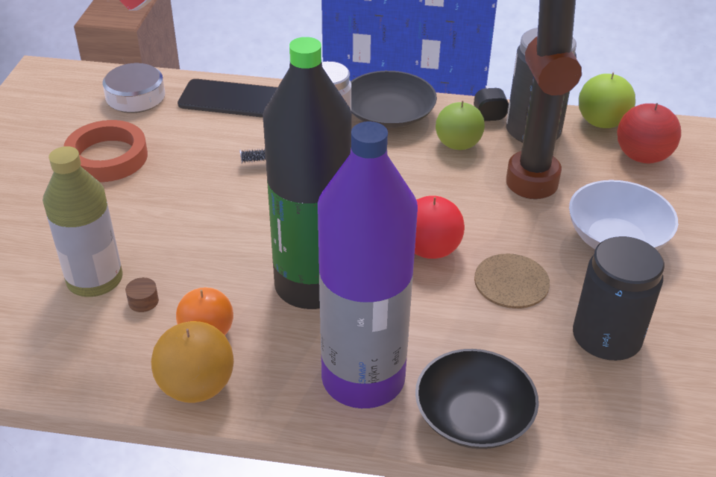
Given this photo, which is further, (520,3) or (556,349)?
(520,3)

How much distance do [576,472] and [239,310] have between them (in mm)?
400

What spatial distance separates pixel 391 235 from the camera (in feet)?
2.58

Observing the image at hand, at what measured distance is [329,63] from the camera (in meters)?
1.23

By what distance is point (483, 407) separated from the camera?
0.94 meters

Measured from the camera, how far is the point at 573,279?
3.543 feet

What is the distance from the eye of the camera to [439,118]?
1240 millimetres

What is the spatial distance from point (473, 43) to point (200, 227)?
1366 mm

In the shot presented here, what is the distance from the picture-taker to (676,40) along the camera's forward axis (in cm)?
302.6

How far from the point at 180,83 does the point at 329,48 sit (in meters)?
1.07

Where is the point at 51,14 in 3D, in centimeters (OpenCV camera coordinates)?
(-102.6, -75.1, 310.4)

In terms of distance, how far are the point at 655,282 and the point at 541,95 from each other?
0.29m

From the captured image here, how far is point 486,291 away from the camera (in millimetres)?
1057

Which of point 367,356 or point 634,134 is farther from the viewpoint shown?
point 634,134

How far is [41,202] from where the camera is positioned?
1.17 m

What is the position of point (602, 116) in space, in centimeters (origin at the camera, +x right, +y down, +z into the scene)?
(33.4, -16.7, 126.7)

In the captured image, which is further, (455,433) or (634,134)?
(634,134)

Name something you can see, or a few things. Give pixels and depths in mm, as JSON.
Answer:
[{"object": "charger", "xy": [491, 103], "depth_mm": 1293}, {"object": "phone", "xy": [226, 97], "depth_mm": 1337}]
